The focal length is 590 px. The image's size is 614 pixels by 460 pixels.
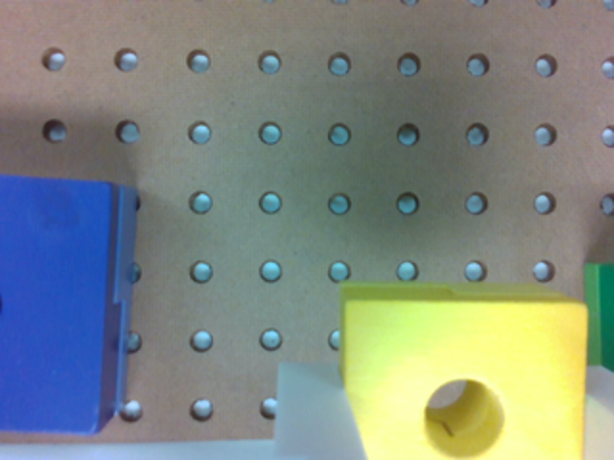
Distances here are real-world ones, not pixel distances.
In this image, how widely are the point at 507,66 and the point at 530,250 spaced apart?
0.225ft

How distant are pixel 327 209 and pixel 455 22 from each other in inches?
3.27

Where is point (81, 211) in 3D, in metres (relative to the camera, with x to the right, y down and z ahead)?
(-0.070, -0.005, 0.182)

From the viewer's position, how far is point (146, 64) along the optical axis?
21.1 centimetres

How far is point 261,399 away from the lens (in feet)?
0.71

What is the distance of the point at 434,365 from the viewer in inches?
4.83

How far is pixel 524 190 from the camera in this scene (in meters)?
0.22

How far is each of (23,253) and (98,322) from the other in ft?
0.10

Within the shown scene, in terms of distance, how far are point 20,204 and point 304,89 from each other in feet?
0.34

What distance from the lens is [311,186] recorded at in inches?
8.48

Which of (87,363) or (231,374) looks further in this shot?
(231,374)

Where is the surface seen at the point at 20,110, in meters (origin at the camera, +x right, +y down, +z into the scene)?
(-0.102, -0.042, 0.210)

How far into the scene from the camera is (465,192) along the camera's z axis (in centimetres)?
21.8

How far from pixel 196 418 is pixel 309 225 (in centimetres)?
8.2

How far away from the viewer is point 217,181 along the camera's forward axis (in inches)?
8.41

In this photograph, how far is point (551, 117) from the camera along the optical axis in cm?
21.9

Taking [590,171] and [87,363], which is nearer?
[87,363]

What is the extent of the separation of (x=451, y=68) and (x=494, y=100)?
20 mm

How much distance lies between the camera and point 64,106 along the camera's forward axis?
0.21m

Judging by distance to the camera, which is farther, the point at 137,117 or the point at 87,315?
the point at 137,117

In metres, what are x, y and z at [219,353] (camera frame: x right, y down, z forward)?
(-0.032, 0.046, 0.216)
